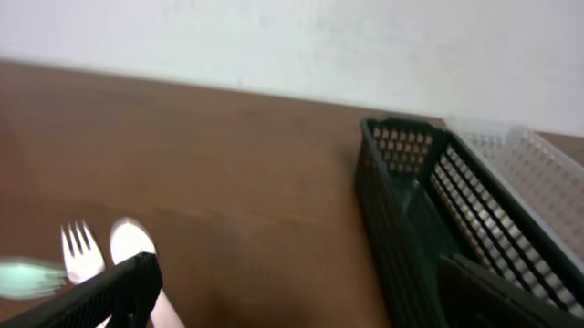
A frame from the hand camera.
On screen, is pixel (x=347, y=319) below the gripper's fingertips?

Yes.

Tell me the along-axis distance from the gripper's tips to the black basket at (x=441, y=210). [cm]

23.6 cm.

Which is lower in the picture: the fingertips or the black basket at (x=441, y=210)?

The fingertips.

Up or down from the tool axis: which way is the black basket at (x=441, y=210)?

Down.

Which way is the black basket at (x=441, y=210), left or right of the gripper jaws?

Right.

